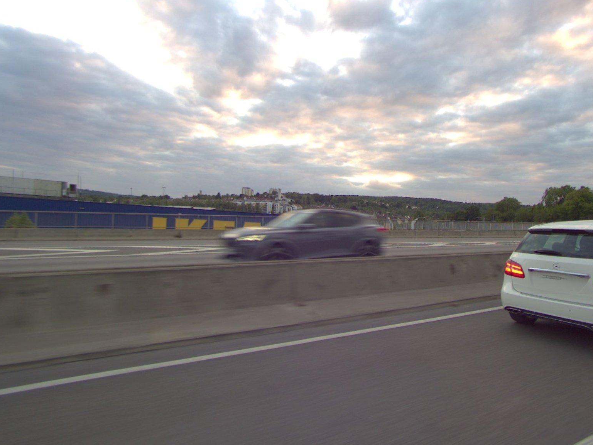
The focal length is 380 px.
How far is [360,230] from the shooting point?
32.4 feet

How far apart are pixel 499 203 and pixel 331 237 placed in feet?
16.7

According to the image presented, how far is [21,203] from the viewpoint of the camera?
47008mm

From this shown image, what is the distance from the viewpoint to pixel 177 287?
17.0 ft

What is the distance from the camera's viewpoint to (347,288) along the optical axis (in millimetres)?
6518

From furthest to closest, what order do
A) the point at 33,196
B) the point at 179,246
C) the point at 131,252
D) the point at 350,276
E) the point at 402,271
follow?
the point at 33,196 → the point at 179,246 → the point at 131,252 → the point at 402,271 → the point at 350,276

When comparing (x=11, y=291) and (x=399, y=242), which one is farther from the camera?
(x=399, y=242)

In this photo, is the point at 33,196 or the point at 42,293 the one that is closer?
the point at 42,293

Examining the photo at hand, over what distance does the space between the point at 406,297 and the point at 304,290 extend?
6.40ft

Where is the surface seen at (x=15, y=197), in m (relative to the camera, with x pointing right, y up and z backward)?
(-39.89, 3.48, -55.99)

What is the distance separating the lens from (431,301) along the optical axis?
6.70 metres

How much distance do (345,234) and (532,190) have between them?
5535 mm

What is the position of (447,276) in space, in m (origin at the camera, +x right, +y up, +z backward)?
(3.16, -1.08, -7.78)

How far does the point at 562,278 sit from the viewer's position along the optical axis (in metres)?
3.85

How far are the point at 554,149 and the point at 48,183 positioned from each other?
2667 inches

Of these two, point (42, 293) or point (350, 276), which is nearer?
point (42, 293)

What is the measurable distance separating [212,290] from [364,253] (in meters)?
5.26

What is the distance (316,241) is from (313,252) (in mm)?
274

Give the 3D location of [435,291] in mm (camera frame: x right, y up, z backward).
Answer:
(2752, -1308, -7376)

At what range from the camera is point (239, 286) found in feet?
18.4

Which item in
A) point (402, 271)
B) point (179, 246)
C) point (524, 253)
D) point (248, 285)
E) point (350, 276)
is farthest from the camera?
point (179, 246)

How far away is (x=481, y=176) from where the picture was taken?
4612 millimetres

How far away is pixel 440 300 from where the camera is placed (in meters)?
6.80
